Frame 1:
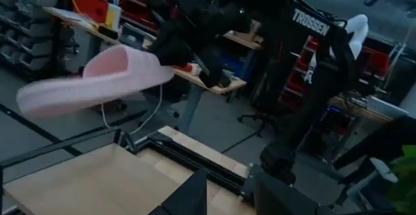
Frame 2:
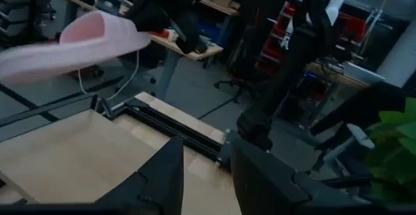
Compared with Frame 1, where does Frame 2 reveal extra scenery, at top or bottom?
bottom
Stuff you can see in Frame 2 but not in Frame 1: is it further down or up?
down
